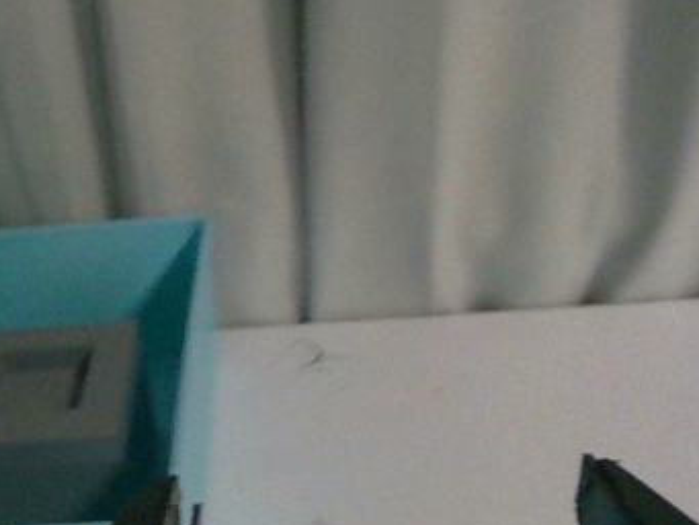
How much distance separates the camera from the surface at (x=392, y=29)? 439 mm
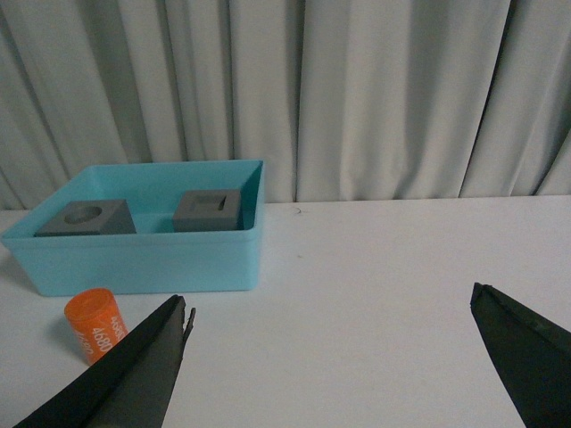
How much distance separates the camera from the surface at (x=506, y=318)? 86 mm
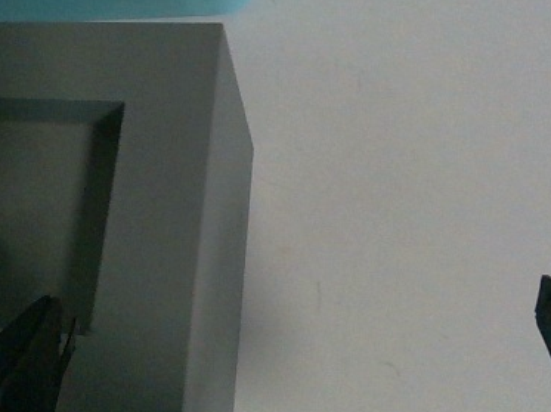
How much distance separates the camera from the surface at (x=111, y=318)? 116 mm
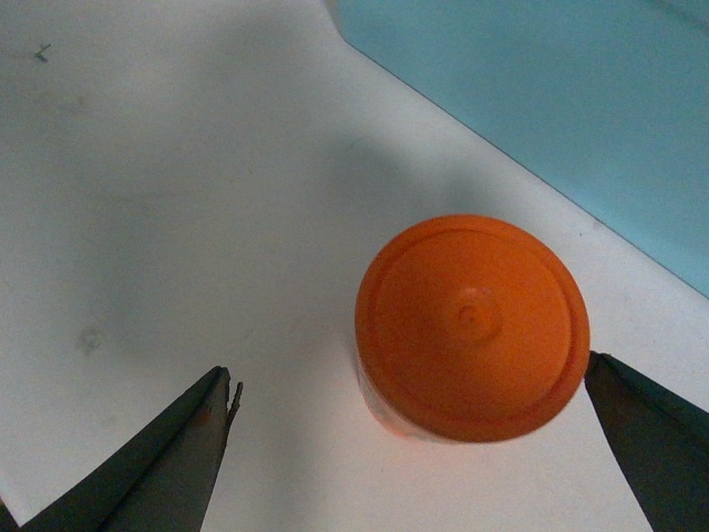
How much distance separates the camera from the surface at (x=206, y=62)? 215 mm
